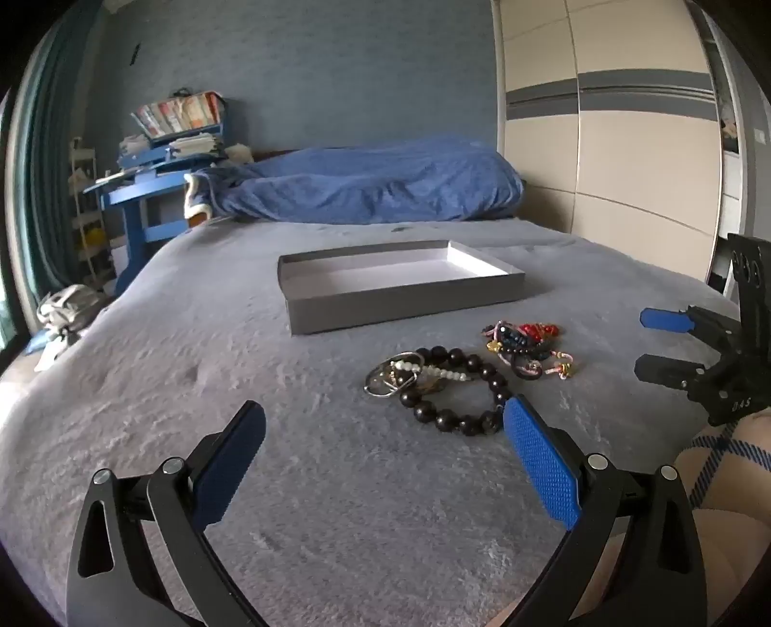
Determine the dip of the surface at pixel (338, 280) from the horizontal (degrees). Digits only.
2
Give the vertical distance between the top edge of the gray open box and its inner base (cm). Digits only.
3.3
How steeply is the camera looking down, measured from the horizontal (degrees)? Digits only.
26
